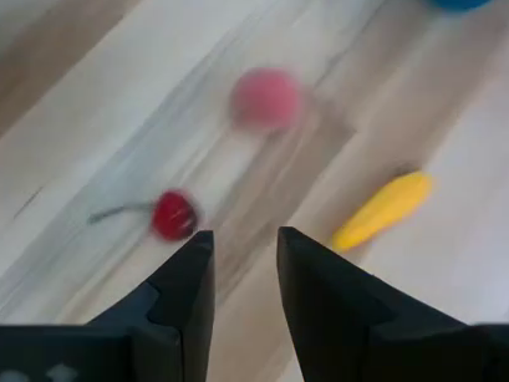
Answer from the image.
Prompt: How far am I from the cherry at <172, 214>, measured at the fingertips (millimetres)?
Response: 90 millimetres in a straight line.

